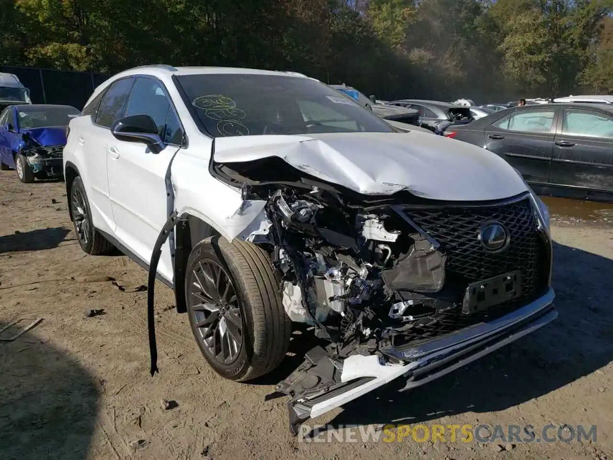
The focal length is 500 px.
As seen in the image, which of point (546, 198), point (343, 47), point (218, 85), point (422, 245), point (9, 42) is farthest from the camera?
point (343, 47)

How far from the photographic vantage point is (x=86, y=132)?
4.61m

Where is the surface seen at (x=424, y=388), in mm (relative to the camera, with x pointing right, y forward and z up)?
(675, 2887, -912)

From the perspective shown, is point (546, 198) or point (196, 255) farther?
point (546, 198)

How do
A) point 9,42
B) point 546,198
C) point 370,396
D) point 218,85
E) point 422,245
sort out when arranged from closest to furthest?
point 422,245, point 370,396, point 218,85, point 546,198, point 9,42

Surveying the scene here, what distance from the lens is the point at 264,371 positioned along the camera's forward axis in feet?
8.70

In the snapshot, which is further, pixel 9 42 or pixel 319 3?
pixel 319 3

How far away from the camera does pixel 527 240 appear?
106 inches

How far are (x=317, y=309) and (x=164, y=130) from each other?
182 centimetres

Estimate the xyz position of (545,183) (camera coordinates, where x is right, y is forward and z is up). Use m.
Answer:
(3.44, 7.25, 0.67)

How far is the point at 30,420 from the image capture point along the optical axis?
2.59 metres

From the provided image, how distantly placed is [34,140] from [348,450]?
904cm

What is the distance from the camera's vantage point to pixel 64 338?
344 cm

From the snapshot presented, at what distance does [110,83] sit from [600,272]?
4.86 metres

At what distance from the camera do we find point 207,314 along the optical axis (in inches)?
118

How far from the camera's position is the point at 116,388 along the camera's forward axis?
2.88 metres

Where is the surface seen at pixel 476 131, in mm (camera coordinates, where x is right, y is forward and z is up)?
(2728, 8078, 1589)

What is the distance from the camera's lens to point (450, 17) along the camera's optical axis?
52.9 meters

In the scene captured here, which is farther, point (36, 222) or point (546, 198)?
point (546, 198)

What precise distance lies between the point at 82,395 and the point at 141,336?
70 centimetres

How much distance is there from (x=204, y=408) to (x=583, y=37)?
224ft

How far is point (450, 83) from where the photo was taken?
51.6 metres

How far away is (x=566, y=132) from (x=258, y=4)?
24.9m
